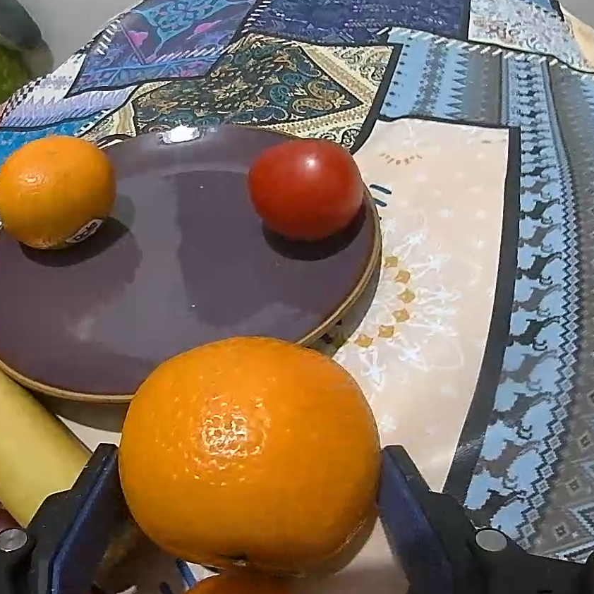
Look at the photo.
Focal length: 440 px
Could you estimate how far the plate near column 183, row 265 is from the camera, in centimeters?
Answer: about 19.2 centimeters
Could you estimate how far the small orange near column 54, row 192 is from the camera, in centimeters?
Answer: about 17.5 centimeters
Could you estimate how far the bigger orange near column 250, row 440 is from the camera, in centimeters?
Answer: about 8.5 centimeters
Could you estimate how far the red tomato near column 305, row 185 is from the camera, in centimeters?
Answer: about 16.0 centimeters
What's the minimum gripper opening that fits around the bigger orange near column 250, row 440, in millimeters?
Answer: about 59 millimeters
